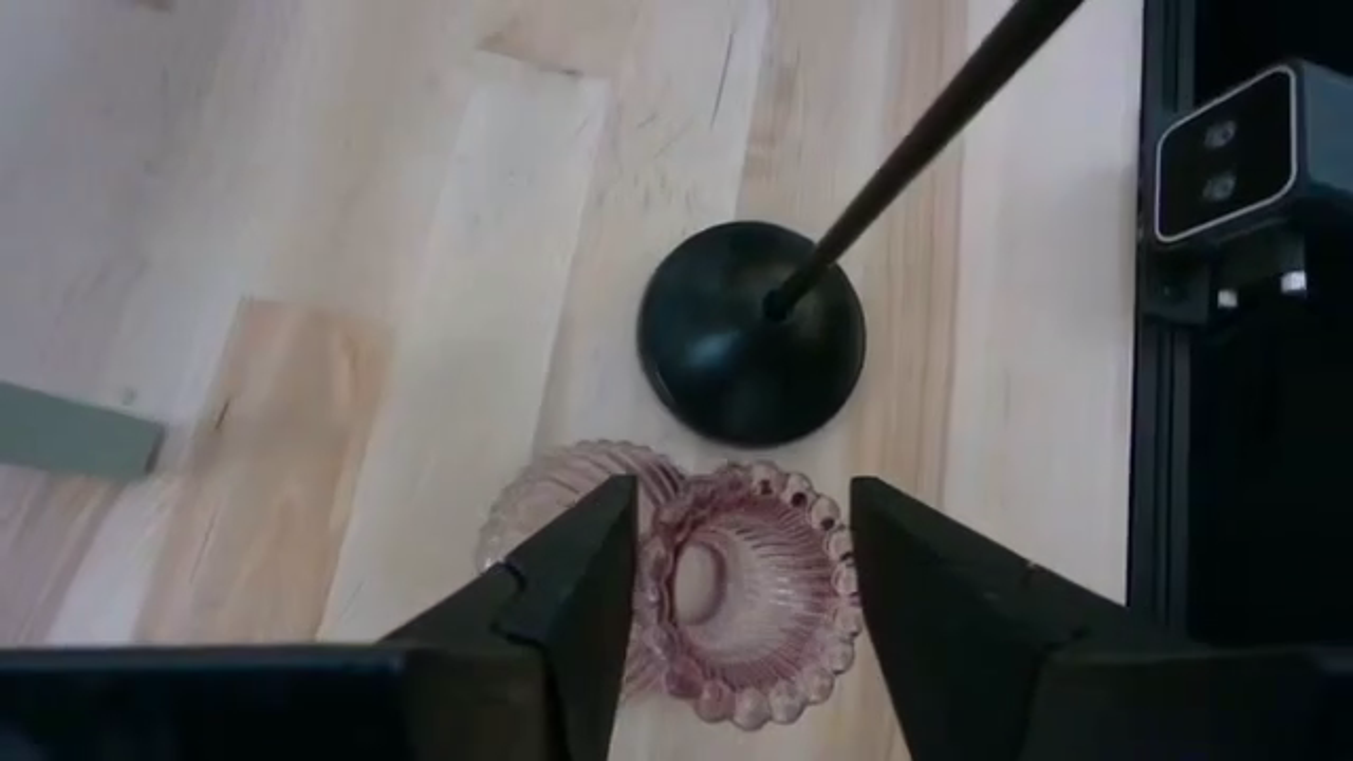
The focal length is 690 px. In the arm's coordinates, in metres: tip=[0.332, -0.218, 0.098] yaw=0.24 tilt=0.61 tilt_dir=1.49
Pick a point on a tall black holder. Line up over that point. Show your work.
Tall black holder: pixel (755, 360)
Spot straight below the gripper: (638, 528)
Offset right in the picture ≈ 0.034 m
Offset up in the picture ≈ 0.051 m
Picture right, in the arm's axes = (cos(yaw), sin(yaw)) = (cos(0.24), sin(0.24)) = (0.971, 0.238)
Picture up, in the arm's axes = (-sin(yaw), cos(yaw)) = (-0.238, 0.971)
Move = offset right * picture right + offset up * picture up = 0.034 * (0.971, 0.238) + 0.051 * (-0.238, 0.971) = (0.021, 0.058) m
Goal = tip + move = (0.332, -0.218) + (0.021, 0.058) = (0.353, -0.160) m
Distance to move = sqrt(0.021^2 + 0.058^2) = 0.062 m
Lined up already (within 0.02 m)? 0.062 >= 0.02, so no
